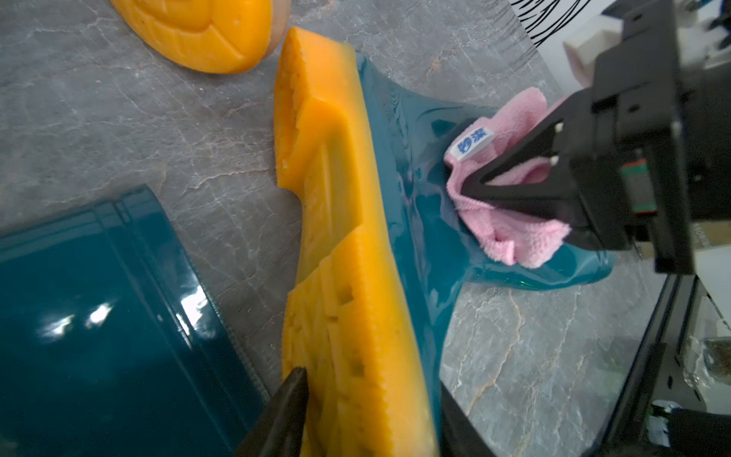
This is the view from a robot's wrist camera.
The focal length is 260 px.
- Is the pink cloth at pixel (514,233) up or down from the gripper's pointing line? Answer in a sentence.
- For pointing at the pink cloth at pixel (514,233), the required vertical shift in the gripper frame is up.
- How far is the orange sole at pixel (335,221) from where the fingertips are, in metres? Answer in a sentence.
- Measured from the fingertips, the orange sole at pixel (335,221) is 0.055 metres away.
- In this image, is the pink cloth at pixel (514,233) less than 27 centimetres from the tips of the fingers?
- yep
